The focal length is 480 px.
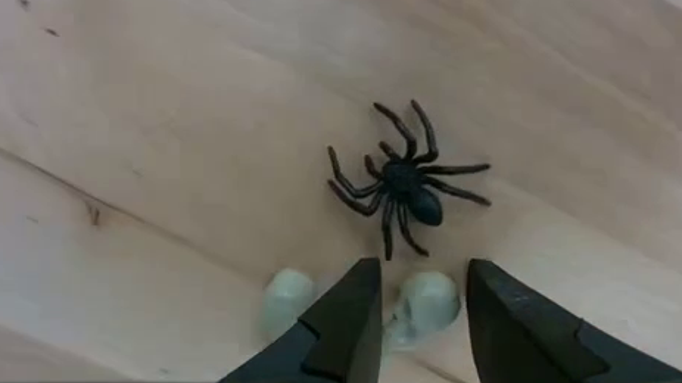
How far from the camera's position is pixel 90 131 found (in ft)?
0.34

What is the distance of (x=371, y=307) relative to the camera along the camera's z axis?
82mm

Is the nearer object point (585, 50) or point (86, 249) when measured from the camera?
point (585, 50)

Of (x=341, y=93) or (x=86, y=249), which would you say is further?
(x=86, y=249)

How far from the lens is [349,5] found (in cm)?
8.8

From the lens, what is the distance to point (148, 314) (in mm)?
118

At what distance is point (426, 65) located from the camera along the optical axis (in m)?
0.09

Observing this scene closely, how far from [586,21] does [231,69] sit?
66mm

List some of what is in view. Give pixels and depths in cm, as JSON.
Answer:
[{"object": "black spider", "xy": [408, 184], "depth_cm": 9.5}]

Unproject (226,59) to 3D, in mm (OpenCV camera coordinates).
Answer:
(-21, -25, 94)

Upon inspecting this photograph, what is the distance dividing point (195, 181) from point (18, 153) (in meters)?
0.04

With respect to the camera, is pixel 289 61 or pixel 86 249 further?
pixel 86 249

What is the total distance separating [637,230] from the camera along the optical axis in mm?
94

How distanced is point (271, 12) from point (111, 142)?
43mm

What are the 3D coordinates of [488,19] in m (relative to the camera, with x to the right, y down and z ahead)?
(0.027, -0.031, 0.085)

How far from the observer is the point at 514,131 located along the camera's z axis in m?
0.09

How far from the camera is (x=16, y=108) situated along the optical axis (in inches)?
4.08
